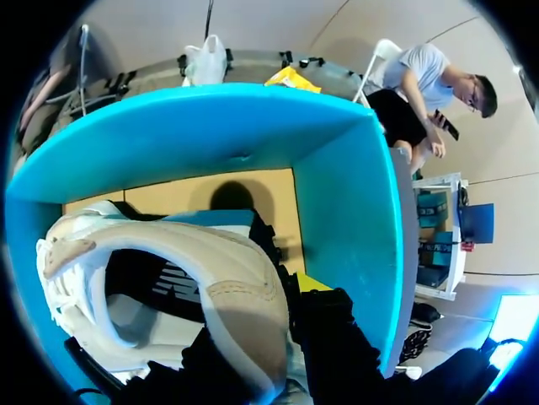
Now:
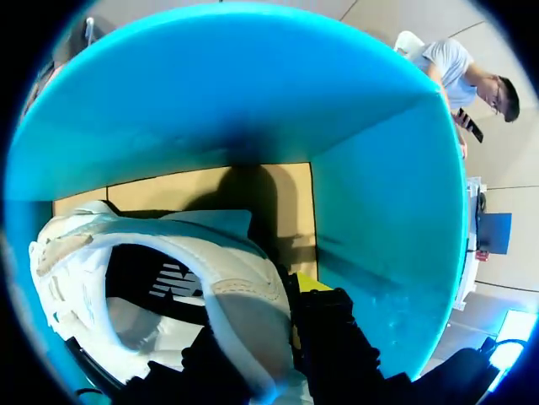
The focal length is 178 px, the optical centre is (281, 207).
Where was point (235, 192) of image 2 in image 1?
[233, 194]
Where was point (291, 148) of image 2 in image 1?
[273, 158]
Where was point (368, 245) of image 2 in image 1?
[337, 226]
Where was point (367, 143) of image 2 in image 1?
[331, 151]
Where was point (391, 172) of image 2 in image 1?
[347, 171]
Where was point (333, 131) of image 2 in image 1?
[306, 145]
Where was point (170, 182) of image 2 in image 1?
[180, 187]
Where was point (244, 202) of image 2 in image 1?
[241, 202]
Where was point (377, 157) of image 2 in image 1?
[338, 161]
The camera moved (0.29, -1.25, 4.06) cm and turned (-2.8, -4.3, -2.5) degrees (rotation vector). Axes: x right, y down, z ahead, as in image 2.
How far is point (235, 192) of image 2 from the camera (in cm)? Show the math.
Same point in image 1: (233, 194)
Lens distortion: small
With the camera's turn undone = (233, 194) rotated by (2.8, 4.3, 2.5) degrees = (248, 184)
Shift in x = 248 - 235 = 13 px
Pixels from centre = 248 - 281 = -33 px
Depth = (focal length * move right - pixels from centre * move ahead) / shift = (178 * 0.29 - (-33) * 4.06) / 13 = (51.62 - (-133.98)) / 13 = 185.6 / 13 = 14.3 cm
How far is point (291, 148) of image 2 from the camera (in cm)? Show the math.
Same point in image 1: (273, 158)
Lens distortion: small
With the camera's turn undone = (273, 158) rotated by (2.8, 4.3, 2.5) degrees = (289, 148)
Shift in x = 289 - 291 = -2 px, too small to triangulate
Estimated depth ~ 12.1 cm
